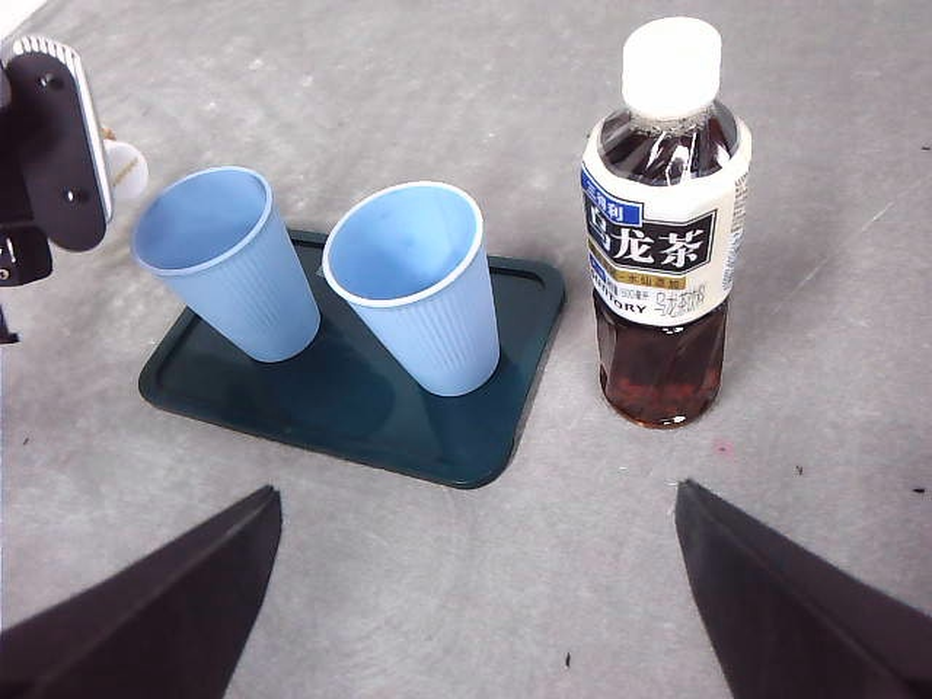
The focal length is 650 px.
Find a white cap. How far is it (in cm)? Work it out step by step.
Position in the image: (672, 58)
Edge pixels: (622, 69), (720, 69)
Size in pixels = 720 − 622 = 98 px
Actual size ≈ 3.0 cm
Depth = focal length × actual size / size in pixels = 650 × 3.0 / 98 = 19.9 cm
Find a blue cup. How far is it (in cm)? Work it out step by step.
Position in the image: (211, 236)
Edge pixels: (196, 312), (279, 217)
Size in pixels = √((279 − 196)² + (312 − 217)²) = 126 px
Actual size ≈ 7.4 cm
Depth = focal length × actual size / size in pixels = 650 × 7.4 / 126 = 38.2 cm
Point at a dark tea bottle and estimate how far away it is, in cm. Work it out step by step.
Position in the image: (667, 159)
Edge pixels: (585, 212), (742, 230)
Size in pixels = √((742 − 585)² + (230 − 212)²) = 158 px
Actual size ≈ 5.7 cm
Depth = focal length × actual size / size in pixels = 650 × 5.7 / 158 = 23.4 cm
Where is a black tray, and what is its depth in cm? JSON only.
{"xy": [341, 399], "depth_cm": 41.1}
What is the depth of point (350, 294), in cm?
31.4
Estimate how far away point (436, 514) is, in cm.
35.8
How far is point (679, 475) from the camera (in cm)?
34.2
